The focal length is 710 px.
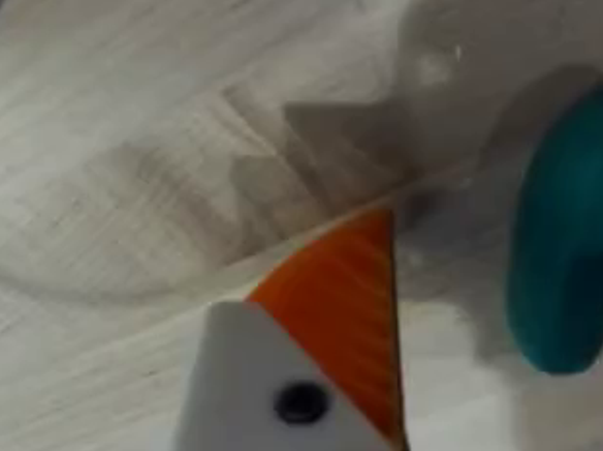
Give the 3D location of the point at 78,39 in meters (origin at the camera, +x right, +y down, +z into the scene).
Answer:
(-0.052, -0.044, 0.177)

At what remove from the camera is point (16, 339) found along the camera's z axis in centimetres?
22.5

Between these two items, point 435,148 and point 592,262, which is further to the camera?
point 435,148

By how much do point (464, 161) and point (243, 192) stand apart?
0.194ft

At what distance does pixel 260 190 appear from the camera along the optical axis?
0.191 m

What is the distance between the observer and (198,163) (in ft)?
0.620

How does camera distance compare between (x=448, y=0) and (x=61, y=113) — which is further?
(x=61, y=113)

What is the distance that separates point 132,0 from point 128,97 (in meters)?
0.024

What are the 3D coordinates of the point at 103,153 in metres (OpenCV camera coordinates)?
(-0.050, -0.018, 0.191)

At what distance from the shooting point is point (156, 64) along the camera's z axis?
17.8 centimetres

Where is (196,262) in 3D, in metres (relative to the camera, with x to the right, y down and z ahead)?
(-0.029, 0.011, 0.204)

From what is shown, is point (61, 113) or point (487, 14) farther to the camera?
point (61, 113)

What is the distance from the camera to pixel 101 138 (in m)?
0.189

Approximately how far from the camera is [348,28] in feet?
0.550

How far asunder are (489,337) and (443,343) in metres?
0.014

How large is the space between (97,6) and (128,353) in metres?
0.103

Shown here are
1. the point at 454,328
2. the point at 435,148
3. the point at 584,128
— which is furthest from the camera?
the point at 454,328

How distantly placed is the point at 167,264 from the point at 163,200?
20 mm

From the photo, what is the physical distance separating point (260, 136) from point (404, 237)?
47mm

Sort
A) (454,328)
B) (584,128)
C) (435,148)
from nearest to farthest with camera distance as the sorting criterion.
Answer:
(584,128) < (435,148) < (454,328)

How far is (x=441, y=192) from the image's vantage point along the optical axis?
185 mm

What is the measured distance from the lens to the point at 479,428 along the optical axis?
0.224 metres

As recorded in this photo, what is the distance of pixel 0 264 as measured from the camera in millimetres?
212
